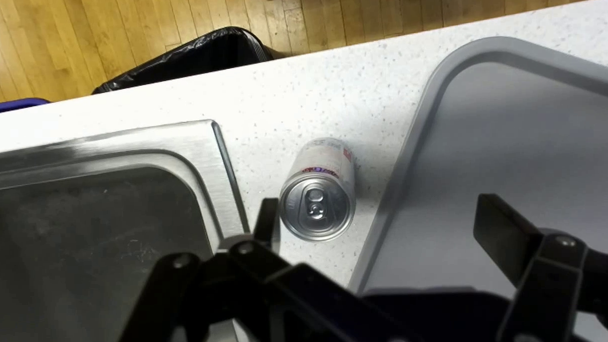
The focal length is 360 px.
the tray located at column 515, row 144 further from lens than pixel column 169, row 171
No.

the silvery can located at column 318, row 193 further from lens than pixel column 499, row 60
No.

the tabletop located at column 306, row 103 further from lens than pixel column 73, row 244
No.

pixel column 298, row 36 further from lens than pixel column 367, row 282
Yes.

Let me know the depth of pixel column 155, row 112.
Around 363 millimetres.

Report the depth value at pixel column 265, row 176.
Around 370 millimetres.

